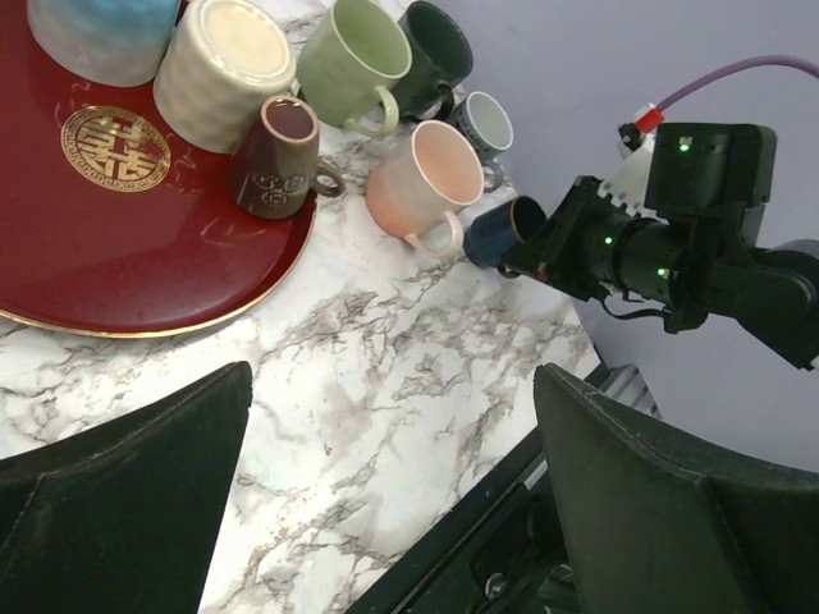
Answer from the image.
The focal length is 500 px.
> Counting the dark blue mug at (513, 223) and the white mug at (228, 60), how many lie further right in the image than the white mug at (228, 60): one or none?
One.
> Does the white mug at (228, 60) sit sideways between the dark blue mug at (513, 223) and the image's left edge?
Yes.
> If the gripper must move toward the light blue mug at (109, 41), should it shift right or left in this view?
Left.
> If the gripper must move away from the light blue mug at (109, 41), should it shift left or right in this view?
Right.
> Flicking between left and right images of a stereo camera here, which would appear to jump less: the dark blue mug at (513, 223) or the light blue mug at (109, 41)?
The dark blue mug.
